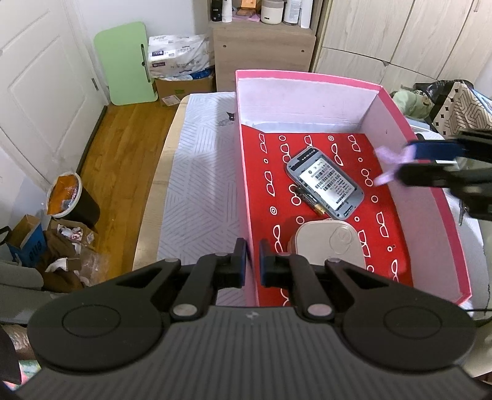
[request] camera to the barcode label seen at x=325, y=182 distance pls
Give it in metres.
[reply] 0.272 m
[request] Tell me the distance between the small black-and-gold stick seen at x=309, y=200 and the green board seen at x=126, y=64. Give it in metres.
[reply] 1.517 m
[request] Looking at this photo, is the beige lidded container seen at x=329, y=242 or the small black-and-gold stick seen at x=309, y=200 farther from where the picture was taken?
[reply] the small black-and-gold stick
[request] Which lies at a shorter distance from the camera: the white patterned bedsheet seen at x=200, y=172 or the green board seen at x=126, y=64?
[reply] the white patterned bedsheet
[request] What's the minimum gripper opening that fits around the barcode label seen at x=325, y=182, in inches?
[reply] 2.4 in
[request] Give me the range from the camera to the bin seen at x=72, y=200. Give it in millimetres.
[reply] 771 mm
